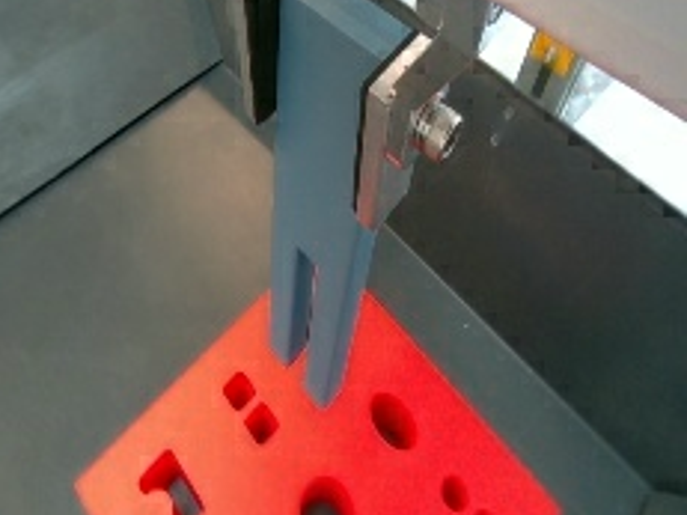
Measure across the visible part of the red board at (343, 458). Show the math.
Actual span ≈ 28.0 cm
Edge pixels: (102, 458), (513, 458)
Span in pixels = 513 - 102 = 411 px
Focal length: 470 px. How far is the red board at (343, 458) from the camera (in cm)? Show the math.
Depth = focal length * actual span / span in pixels = 470 * 28.0 / 411 = 32.0 cm
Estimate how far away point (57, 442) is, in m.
0.358
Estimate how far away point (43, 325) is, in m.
0.402
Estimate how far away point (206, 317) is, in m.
0.415
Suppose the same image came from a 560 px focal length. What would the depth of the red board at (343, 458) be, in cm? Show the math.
Depth = focal length * actual span / span in pixels = 560 * 28.0 / 411 = 38.2 cm
